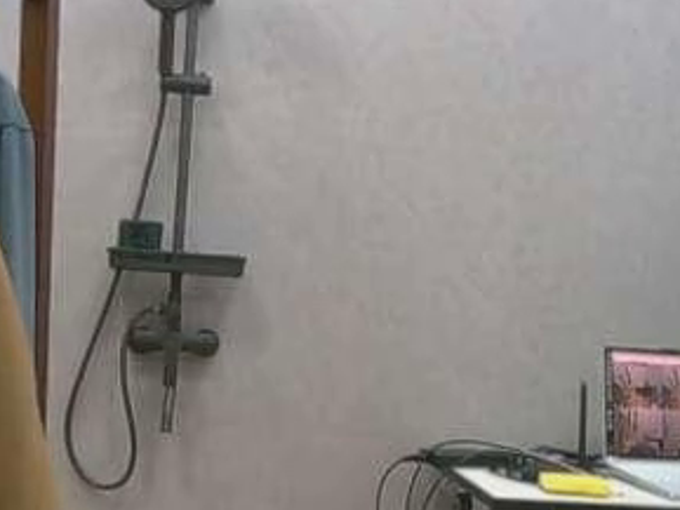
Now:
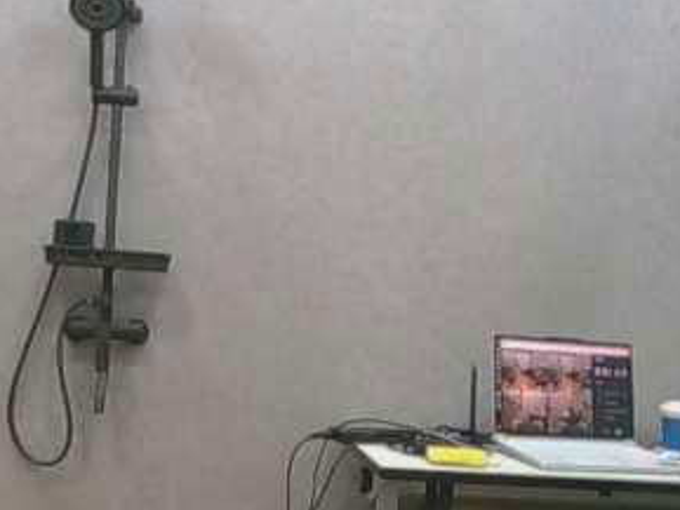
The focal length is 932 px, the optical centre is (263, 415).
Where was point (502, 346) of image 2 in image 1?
[613, 359]
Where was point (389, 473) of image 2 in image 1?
[500, 503]
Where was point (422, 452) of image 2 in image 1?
[533, 479]
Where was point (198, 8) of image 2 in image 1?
out of view
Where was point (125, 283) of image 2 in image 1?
[195, 289]
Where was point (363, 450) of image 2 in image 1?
[464, 475]
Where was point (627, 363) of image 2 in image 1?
out of view
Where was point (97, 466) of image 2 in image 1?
[162, 490]
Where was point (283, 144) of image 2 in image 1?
[367, 137]
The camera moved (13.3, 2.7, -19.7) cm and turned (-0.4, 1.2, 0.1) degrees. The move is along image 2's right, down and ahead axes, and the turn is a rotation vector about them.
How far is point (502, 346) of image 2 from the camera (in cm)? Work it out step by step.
In image 1: (613, 359)
Lens distortion: small
Corrected for the turn = (613, 359) rotated by (0.4, -1.2, -0.1) degrees = (591, 352)
Parallax in x = 591 - 502 = 89 px
Pixels from centre = 591 - 263 = 328 px
Depth = (focal length × move right - pixels from centre × move ahead) / parallax = (932 × 13.3 - 328 × (-19.7)) / 89 = (12395.6 - (-6461.6)) / 89 = 18857.2 / 89 = 211.9 cm
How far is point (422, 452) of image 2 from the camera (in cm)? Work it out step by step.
In image 1: (533, 479)
Lens distortion: small
Corrected for the turn = (533, 479) rotated by (0.4, -1.2, -0.1) degrees = (512, 472)
Parallax in x = 512 - 422 = 90 px
Pixels from centre = 512 - 263 = 249 px
Depth = (focal length × move right - pixels from centre × move ahead) / parallax = (932 × 13.3 - 249 × (-19.7)) / 90 = (12395.6 - (-4905.3)) / 90 = 17300.9 / 90 = 192.2 cm
